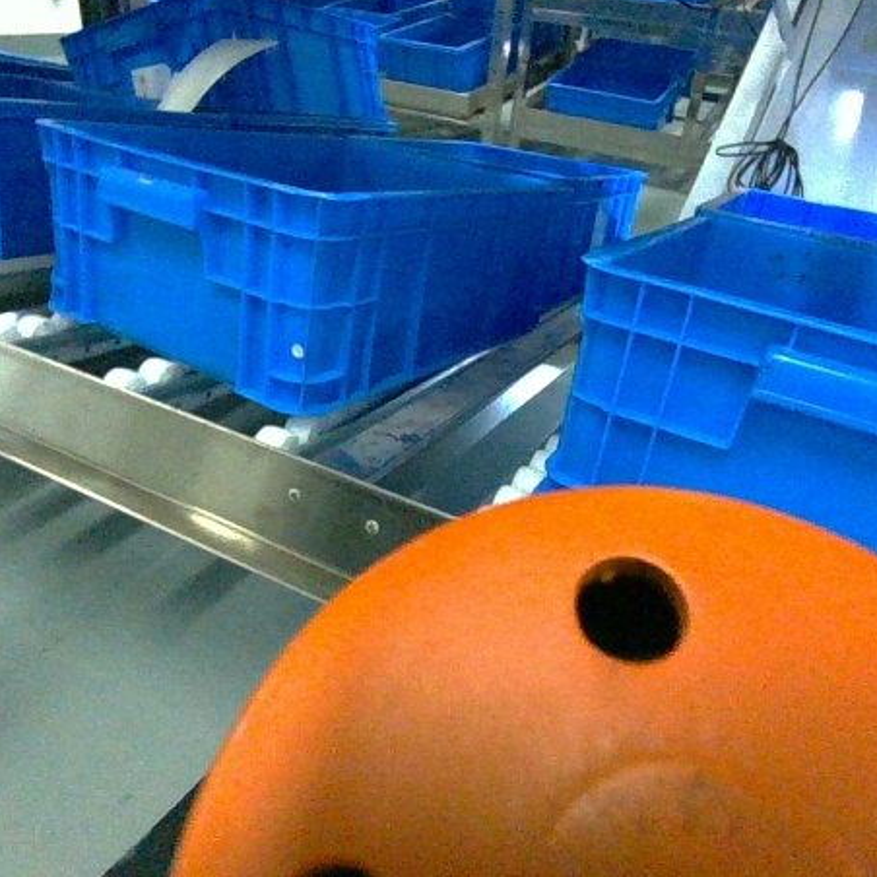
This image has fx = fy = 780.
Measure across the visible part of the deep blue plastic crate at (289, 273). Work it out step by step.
True size ~ 45.0 cm
Opposite edges: (58, 261), (530, 286)
Apparent size = sqrt((530 - 58)**2 + (286 - 261)**2) = 473 px
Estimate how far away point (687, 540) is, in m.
0.083
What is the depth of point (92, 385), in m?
0.544
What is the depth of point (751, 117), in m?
1.434
